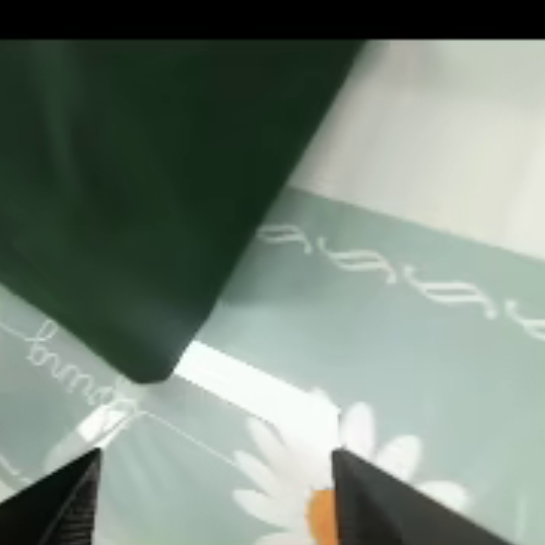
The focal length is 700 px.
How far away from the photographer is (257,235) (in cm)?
28.4

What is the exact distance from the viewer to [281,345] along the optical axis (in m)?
0.289

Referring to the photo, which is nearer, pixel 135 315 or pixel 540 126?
pixel 540 126

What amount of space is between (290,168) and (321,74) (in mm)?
36

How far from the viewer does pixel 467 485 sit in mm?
247

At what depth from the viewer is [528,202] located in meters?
0.215

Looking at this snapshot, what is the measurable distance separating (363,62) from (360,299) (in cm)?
8.1

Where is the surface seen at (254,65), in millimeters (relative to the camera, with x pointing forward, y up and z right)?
(243, 70, -6)

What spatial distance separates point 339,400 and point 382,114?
4.28 inches

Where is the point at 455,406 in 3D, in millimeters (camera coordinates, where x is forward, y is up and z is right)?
(244, -46, 63)

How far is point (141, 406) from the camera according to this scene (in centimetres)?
36.2

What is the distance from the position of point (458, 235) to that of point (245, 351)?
111 mm

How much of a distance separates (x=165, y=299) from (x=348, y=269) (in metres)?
0.089

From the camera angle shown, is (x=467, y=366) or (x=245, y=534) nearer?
(x=467, y=366)

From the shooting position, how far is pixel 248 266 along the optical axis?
11.44 inches

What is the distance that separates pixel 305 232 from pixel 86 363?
0.180 meters

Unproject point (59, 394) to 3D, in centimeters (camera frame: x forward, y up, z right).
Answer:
(41.5, -7.4, -13.0)

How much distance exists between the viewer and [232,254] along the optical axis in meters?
0.285

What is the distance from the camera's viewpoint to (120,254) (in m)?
0.306

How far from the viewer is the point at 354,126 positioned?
245 mm
